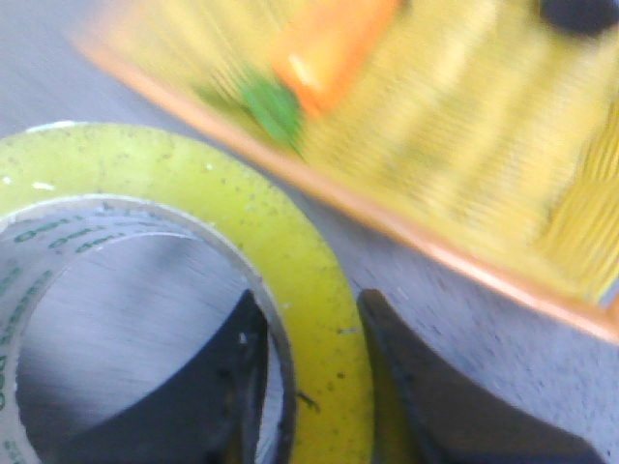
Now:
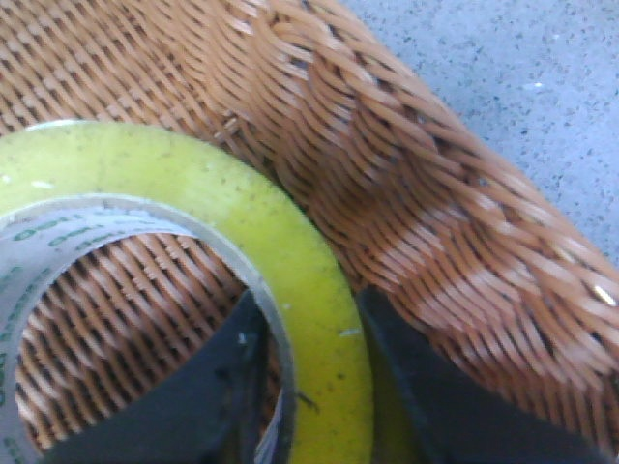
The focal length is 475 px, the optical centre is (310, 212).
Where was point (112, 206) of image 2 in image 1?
moved
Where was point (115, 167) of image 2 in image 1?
moved
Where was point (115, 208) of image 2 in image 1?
moved
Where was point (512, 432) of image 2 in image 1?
on the gripper
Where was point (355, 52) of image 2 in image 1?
out of view
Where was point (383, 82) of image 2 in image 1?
out of view
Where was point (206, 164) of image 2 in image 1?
moved
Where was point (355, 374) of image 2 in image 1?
moved
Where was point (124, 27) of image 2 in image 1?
out of view
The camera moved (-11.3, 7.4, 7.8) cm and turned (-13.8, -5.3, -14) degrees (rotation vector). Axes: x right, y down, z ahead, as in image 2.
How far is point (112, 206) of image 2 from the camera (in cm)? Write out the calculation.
In image 1: it moved, so can't triangulate
Depth by eye ≈ 9.4 cm
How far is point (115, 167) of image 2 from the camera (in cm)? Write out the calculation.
In image 1: it moved, so can't triangulate
Depth by eye ≈ 9.3 cm
